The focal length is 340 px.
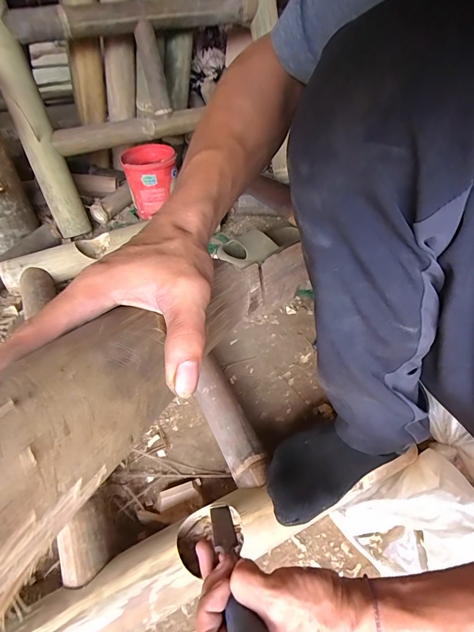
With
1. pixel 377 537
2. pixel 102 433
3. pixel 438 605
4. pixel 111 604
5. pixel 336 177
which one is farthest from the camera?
pixel 377 537

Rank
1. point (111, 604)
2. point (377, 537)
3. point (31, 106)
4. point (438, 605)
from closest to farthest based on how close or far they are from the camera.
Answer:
point (438, 605), point (111, 604), point (377, 537), point (31, 106)

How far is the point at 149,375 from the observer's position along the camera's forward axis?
172 millimetres

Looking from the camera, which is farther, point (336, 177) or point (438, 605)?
point (438, 605)

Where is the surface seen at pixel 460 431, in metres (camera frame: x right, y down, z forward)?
(0.300, 0.155, 0.453)

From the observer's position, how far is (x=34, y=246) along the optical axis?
2.556 ft

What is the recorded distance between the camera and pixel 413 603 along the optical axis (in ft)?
0.738

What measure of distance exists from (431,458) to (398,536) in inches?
4.25

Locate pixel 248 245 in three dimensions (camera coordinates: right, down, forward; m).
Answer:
(0.025, -0.152, 0.735)

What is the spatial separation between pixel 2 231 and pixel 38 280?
19.9 cm

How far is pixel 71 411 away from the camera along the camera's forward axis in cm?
13.5

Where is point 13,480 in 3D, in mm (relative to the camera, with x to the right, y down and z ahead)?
(-74, 54, 111)

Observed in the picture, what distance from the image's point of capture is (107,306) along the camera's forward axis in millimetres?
191

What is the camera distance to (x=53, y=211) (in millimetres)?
805

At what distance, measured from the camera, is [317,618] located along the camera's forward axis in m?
0.229

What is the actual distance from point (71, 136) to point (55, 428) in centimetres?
85.2

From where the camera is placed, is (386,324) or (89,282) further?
(386,324)

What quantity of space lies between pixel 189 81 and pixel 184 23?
0.212 m

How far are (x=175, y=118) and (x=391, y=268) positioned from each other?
835mm

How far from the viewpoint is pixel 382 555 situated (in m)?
0.429

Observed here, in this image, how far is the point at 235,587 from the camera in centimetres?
24.3

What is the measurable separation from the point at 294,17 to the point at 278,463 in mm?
449

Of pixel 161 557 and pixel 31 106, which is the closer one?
pixel 161 557
